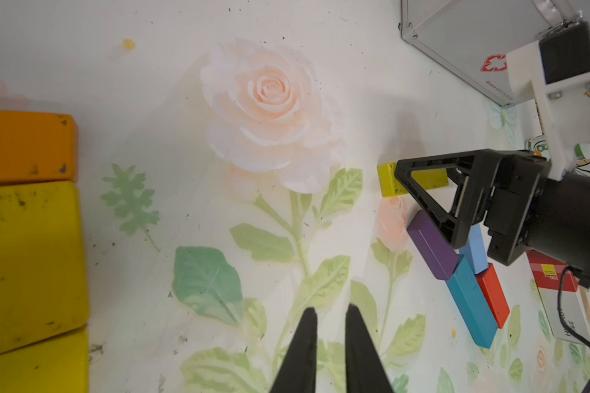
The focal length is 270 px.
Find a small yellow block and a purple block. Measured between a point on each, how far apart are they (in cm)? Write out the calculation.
Small yellow block: at (388, 183), depth ≈ 24.6 cm
Purple block: at (439, 254), depth ≈ 25.8 cm
Offset in the image plane ≈ 8.3 cm
Depth offset = 25.8 - 24.6 = 1.2 cm
Distance = sqrt(offset in the image plane^2 + depth offset^2) = sqrt(8.3^2 + 1.2^2) = 8.4 cm
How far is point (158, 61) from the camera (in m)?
0.163
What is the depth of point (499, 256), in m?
0.187
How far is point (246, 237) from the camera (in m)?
0.174
